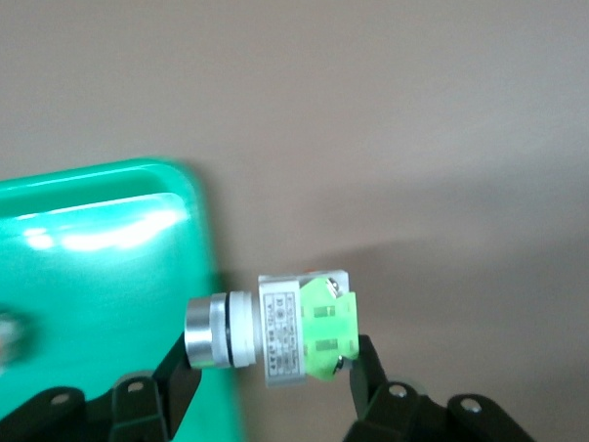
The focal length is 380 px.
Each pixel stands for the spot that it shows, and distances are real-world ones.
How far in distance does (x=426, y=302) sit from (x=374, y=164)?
0.100 metres

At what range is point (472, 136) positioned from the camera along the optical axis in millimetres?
252

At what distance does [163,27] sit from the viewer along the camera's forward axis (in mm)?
250

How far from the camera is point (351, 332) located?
132mm

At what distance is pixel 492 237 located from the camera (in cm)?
25.4

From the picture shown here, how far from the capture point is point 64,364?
0.260 meters

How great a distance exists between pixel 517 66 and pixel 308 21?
143 millimetres

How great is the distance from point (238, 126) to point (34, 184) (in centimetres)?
12.9

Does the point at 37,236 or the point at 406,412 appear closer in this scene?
the point at 406,412

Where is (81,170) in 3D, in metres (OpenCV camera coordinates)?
(-0.129, -0.030, 0.229)

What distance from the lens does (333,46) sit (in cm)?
24.9

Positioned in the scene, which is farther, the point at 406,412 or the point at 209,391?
the point at 209,391

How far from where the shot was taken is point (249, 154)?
25.2 centimetres

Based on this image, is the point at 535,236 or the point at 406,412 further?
the point at 535,236

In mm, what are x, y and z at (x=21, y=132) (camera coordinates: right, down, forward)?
(-183, -59, 253)

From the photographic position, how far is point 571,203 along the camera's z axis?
253 mm

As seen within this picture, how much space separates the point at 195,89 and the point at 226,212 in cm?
8.4

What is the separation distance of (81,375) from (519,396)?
30.3 cm

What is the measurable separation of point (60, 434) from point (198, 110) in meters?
0.200

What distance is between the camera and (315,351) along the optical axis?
13.0 cm

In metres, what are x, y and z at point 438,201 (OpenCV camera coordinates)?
(0.097, -0.013, 0.253)
